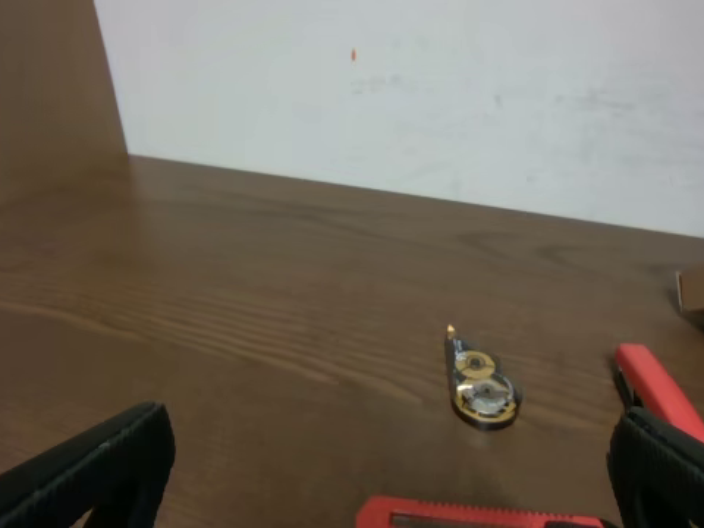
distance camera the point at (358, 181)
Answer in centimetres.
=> 64.1
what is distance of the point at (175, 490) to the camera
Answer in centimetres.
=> 27.1
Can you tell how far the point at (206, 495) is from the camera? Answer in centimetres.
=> 26.8
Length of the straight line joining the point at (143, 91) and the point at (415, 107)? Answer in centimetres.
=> 38.5
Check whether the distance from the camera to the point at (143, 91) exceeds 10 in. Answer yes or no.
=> yes
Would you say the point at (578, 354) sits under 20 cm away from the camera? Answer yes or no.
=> no
